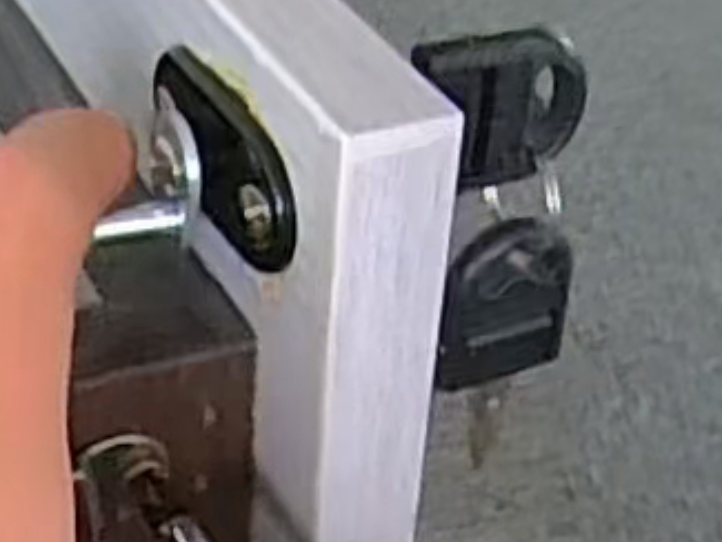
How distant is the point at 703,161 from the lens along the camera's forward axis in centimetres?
125.2

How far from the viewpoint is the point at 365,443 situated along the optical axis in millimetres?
194

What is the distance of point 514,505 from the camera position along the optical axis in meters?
0.879

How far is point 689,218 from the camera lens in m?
1.168

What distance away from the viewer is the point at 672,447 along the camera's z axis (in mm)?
939

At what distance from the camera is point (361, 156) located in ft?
0.548

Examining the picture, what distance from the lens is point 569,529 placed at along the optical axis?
2.840 ft

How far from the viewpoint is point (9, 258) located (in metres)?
0.159

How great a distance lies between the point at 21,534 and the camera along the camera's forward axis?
0.470 feet
